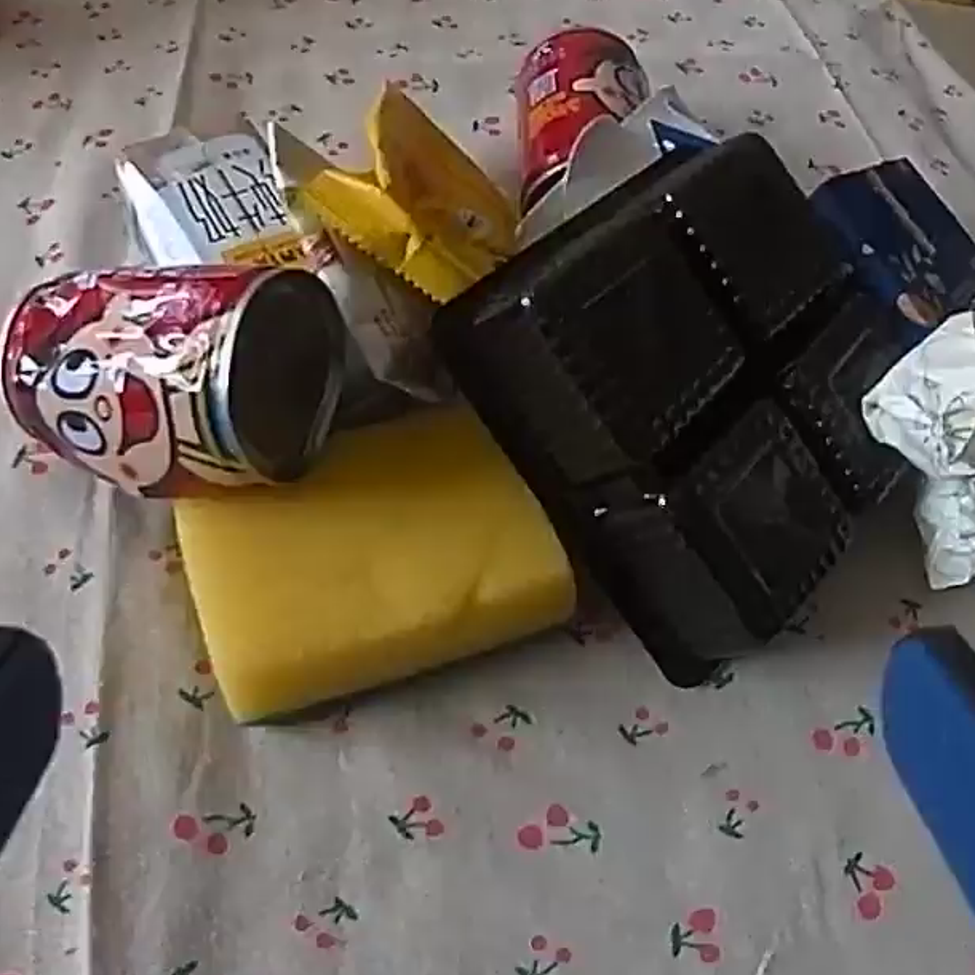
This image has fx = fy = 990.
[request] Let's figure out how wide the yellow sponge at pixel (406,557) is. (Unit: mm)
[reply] 83 millimeters
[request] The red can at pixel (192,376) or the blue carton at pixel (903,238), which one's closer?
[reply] the red can
